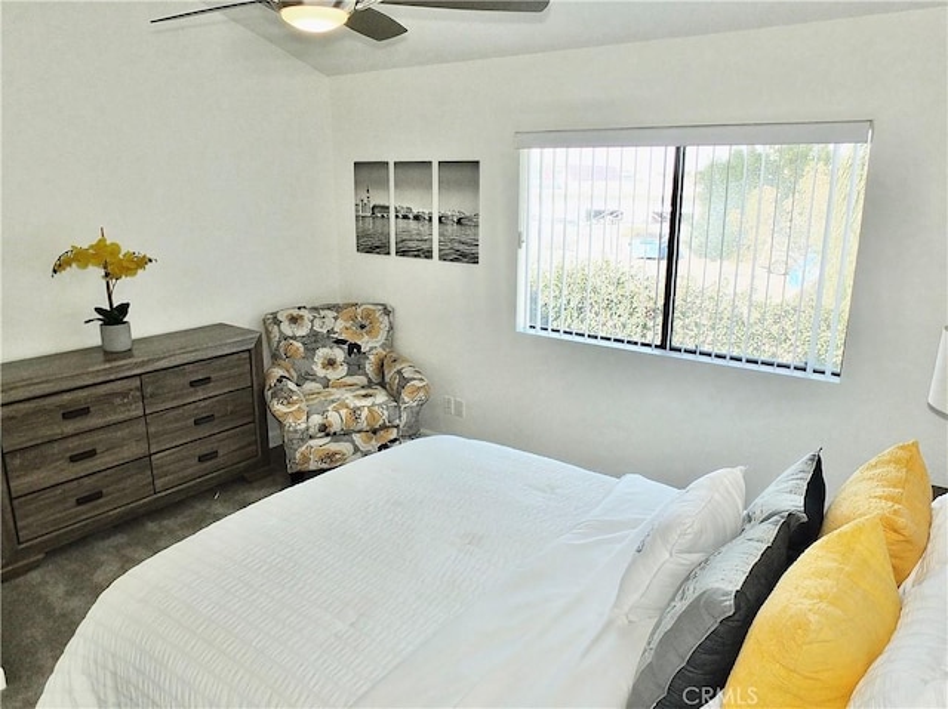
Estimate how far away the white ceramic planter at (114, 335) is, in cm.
325.0
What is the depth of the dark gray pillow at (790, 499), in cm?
169.0
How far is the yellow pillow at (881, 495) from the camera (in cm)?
156.3
